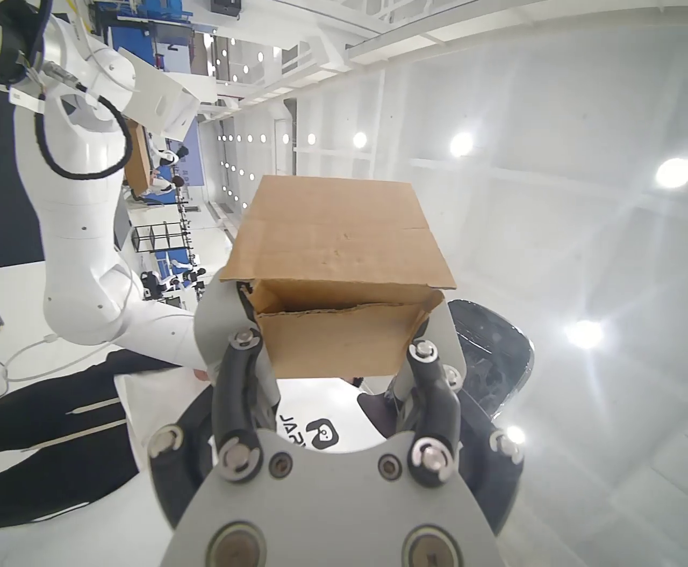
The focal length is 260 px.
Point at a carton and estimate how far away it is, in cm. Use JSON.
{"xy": [332, 253], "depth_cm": 10.2}
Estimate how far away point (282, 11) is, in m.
5.063
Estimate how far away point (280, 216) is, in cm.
11.6
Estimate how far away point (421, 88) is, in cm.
489.9
